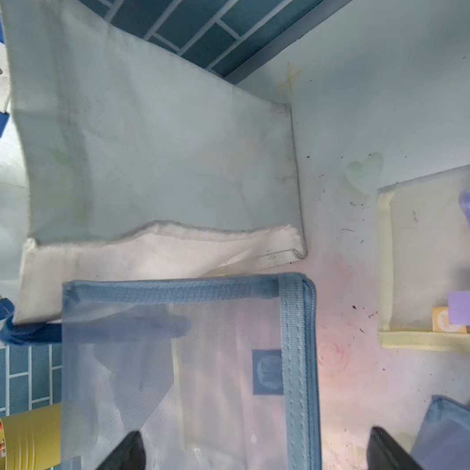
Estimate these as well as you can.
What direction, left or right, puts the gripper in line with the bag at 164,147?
Left

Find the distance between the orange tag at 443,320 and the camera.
220mm

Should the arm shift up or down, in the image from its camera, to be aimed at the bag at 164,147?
Up

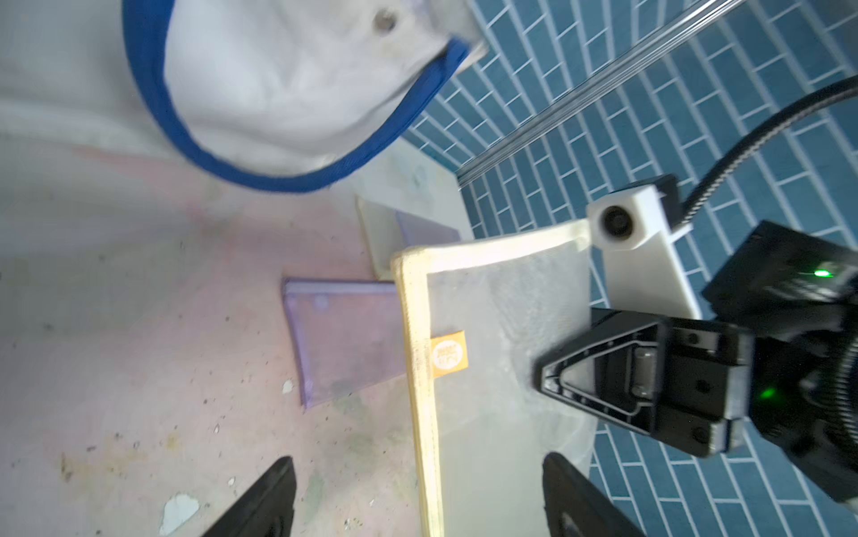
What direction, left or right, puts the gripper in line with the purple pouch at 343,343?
Left

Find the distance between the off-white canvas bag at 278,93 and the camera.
181mm

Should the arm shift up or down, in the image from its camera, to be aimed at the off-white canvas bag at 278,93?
Up

